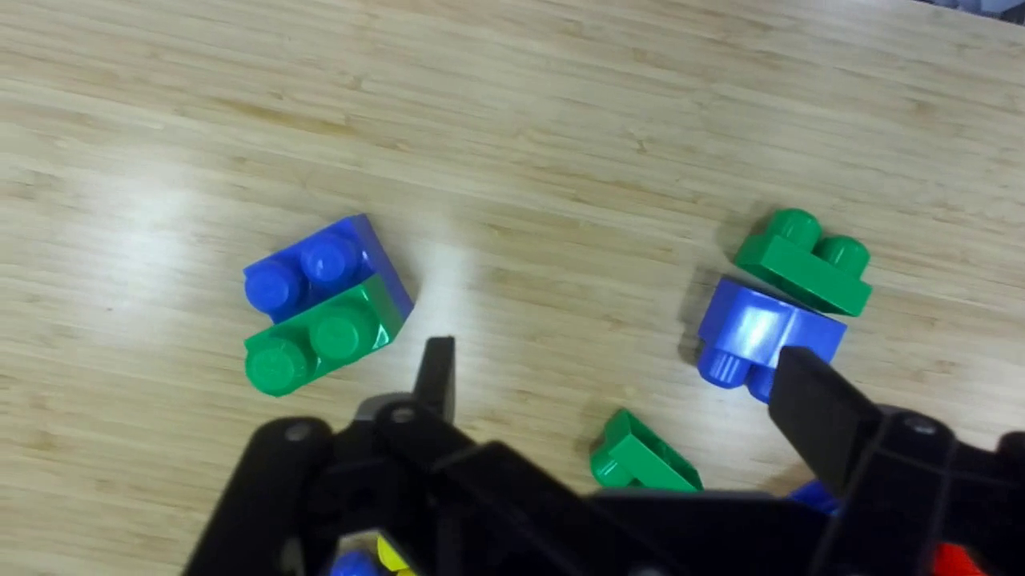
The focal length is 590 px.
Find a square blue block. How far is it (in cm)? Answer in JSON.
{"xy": [753, 325], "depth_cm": 31.2}
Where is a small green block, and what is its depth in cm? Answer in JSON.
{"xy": [635, 461], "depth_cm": 33.0}
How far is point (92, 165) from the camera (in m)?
0.33
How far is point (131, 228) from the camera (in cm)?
33.3
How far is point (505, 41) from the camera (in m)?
0.32
